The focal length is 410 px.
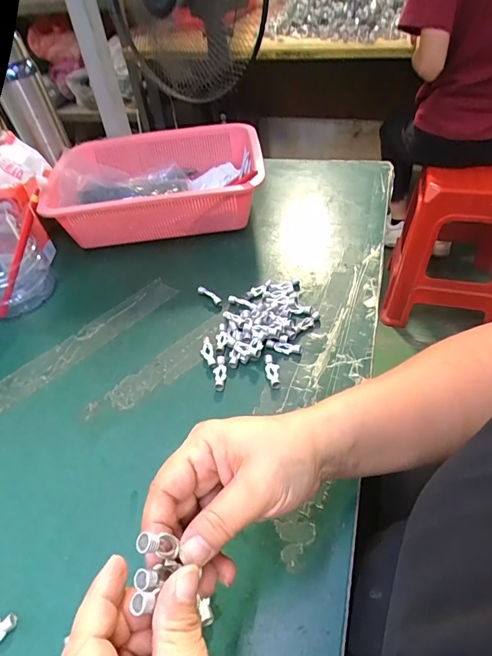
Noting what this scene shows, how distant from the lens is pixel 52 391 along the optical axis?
41.5 centimetres

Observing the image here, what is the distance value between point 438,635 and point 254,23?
83.7cm

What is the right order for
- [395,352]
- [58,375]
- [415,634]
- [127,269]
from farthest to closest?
[395,352], [127,269], [58,375], [415,634]

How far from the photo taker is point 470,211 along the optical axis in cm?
112.7

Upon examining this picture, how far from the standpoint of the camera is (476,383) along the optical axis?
0.285 m

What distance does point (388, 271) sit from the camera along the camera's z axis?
170.3 cm

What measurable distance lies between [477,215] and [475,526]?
3.830ft

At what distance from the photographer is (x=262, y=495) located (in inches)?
8.56

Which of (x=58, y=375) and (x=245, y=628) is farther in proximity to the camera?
(x=58, y=375)

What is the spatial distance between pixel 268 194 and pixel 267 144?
1.545 m

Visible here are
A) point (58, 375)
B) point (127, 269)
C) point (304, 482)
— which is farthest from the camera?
point (127, 269)

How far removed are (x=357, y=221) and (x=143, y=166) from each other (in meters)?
0.358

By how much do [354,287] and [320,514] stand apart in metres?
0.265

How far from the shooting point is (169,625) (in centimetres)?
17.7

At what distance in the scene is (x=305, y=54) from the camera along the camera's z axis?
42.13 inches

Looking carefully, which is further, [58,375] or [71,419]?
[58,375]

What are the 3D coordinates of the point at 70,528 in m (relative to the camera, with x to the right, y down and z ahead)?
(-0.137, 0.156, 0.319)

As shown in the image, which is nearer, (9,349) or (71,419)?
(71,419)

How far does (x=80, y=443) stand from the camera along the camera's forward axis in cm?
37.0

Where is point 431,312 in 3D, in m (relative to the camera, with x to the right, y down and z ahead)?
(0.679, -0.056, 1.497)

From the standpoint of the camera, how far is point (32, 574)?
29.9 cm

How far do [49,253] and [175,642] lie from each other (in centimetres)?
51.2

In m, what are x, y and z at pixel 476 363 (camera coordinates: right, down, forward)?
(0.169, 0.026, 0.301)
